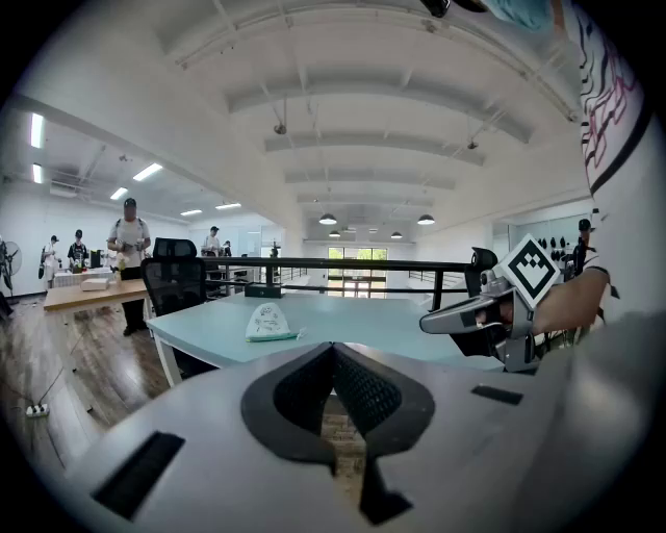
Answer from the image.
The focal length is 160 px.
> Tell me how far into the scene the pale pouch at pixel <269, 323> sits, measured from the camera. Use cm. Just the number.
51.9
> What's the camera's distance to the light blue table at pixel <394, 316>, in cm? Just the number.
70.9
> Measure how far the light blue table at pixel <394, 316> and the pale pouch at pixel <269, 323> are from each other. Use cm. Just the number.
56.1
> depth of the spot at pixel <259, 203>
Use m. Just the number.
3.600
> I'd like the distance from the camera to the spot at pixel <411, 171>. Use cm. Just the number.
398.5
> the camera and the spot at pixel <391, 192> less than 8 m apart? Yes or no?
yes
